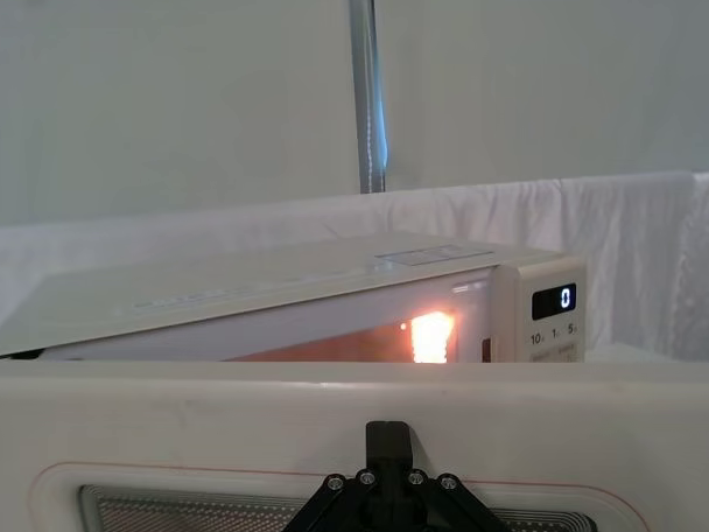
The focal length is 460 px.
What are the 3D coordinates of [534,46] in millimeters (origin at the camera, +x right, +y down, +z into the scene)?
(413, -504, 1051)

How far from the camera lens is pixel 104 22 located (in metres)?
0.725

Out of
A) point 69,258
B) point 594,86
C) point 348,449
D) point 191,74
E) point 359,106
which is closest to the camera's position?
point 348,449

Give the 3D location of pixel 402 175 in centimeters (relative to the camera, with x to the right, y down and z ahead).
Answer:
(10.3, -19.1, 97.9)

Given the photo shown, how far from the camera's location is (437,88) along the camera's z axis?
97.7cm

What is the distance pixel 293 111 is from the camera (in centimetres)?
86.7

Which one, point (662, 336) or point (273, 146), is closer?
point (273, 146)

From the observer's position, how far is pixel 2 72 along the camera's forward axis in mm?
679

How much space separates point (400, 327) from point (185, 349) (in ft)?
0.469

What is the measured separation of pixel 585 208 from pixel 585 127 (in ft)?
1.324

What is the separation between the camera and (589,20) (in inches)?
43.32

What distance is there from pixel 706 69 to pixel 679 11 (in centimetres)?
19.5

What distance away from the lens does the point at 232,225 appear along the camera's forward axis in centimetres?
60.2

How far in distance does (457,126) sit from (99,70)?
2.261 feet

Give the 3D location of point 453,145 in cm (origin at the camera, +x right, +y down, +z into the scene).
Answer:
(21.7, -26.5, 101.5)

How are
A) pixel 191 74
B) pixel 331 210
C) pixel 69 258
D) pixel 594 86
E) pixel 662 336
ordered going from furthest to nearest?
pixel 594 86 → pixel 662 336 → pixel 191 74 → pixel 331 210 → pixel 69 258

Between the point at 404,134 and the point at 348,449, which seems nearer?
the point at 348,449

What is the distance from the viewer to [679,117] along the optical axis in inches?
50.30

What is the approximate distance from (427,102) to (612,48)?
55.9 centimetres

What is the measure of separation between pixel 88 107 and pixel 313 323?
66.6cm

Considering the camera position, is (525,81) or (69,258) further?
(525,81)

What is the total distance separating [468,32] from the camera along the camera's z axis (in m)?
0.982

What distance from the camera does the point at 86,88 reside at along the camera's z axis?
0.730 m
